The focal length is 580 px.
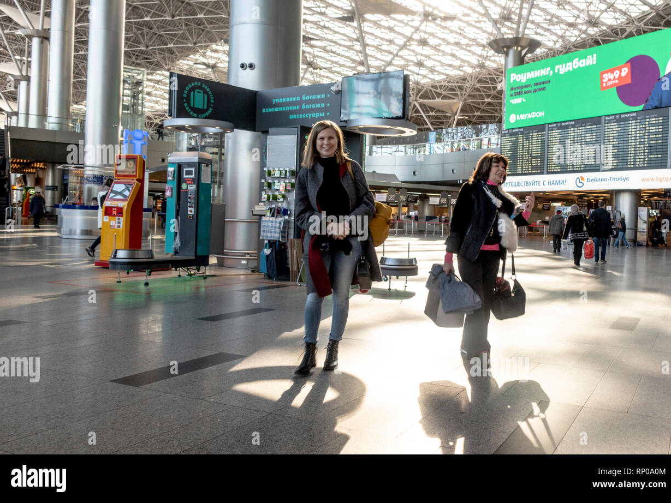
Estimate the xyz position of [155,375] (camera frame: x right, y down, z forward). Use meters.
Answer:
(-1.21, 0.83, 3.94)

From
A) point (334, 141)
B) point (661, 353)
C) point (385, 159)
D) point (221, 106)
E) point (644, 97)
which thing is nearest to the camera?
point (334, 141)

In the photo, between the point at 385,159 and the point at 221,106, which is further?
the point at 385,159

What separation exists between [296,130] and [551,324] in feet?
17.3

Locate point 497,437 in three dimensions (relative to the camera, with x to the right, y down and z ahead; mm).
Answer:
(812, 936, 2926)

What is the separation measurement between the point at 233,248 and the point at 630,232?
1970 cm

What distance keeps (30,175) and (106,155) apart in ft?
81.4

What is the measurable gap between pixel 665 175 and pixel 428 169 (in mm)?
27920

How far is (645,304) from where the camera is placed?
8048mm

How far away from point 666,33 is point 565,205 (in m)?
15.9

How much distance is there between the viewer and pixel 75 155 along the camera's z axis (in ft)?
95.8

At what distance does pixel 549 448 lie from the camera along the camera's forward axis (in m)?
2.79

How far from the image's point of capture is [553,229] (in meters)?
20.7

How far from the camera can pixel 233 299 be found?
7.60 meters

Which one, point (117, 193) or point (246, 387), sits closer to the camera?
point (246, 387)

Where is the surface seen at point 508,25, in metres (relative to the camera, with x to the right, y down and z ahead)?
(11.68, -15.24, 39.32)

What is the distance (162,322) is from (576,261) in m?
11.3

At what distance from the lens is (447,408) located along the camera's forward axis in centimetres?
338

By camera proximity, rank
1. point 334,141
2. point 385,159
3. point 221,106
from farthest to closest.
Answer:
point 385,159 → point 221,106 → point 334,141

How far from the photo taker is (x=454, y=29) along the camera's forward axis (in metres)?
41.6

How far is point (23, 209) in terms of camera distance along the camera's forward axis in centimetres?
3735

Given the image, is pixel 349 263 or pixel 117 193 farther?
pixel 117 193

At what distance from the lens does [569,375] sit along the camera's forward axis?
4.22 meters
